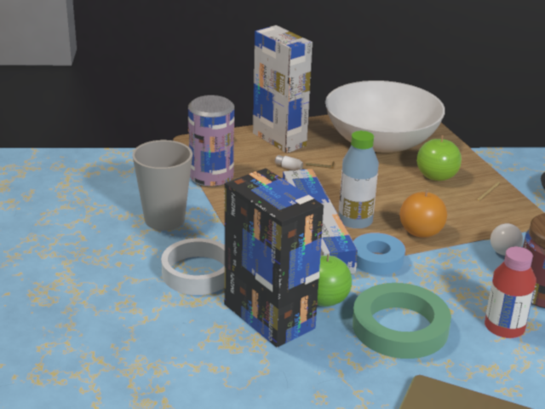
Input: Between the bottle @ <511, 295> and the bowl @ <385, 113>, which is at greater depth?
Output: bowl
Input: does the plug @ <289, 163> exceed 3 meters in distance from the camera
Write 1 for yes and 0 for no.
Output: 0
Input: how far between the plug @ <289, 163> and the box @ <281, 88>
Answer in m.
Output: 0.12
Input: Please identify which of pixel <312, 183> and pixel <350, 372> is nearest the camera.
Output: pixel <350, 372>
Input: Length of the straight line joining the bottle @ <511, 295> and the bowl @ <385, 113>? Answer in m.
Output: 0.57
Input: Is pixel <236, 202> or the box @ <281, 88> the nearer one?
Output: pixel <236, 202>
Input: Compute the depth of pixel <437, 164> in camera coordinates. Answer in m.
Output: 1.39
